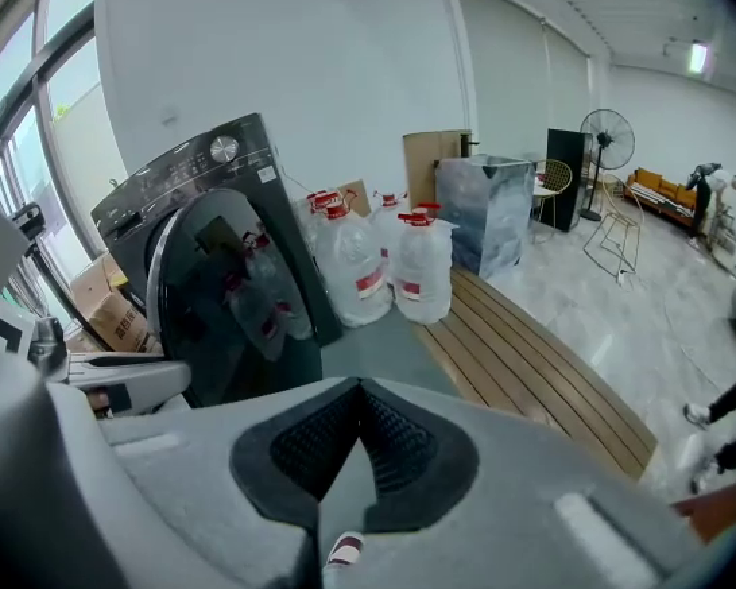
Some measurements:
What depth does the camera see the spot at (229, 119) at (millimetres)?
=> roughly 724 millimetres
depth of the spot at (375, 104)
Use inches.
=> roughly 36.9 inches
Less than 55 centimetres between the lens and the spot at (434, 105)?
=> no
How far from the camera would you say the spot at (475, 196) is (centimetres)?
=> roughly 106.1 centimetres
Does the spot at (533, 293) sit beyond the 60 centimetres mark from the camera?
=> yes
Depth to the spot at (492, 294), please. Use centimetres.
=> roughly 114.0 centimetres
